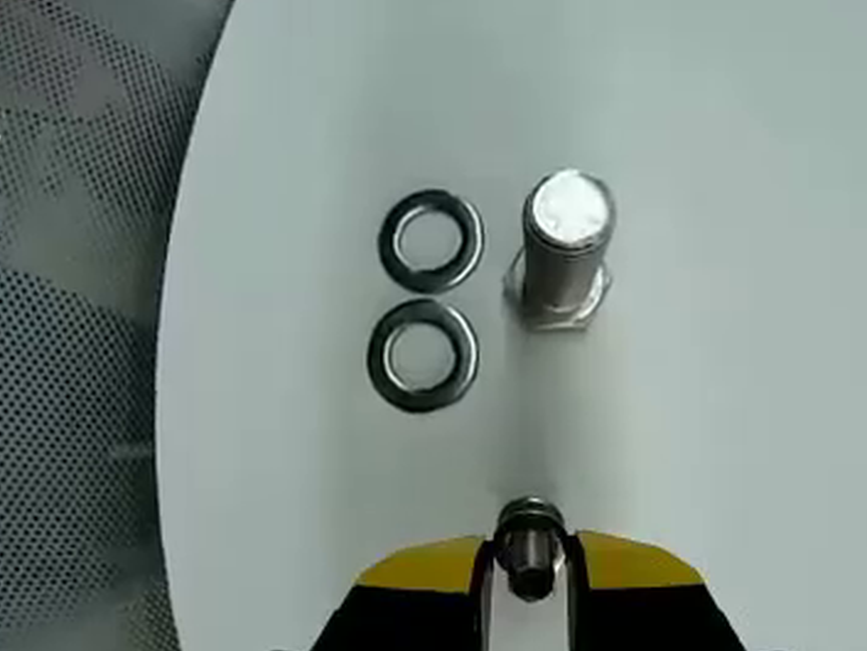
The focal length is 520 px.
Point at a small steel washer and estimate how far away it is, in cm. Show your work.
Location: (411, 313)
Opposite edges: (422, 298), (422, 411)
Span in the image = 411 - 298 = 113 px
Physical span ≈ 3.6 cm
Depth = focal length · physical span / span in the image = 520 · 3.6 / 113 = 16.6 cm
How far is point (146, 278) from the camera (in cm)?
19.7
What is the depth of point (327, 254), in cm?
17.3
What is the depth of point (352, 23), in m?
0.20
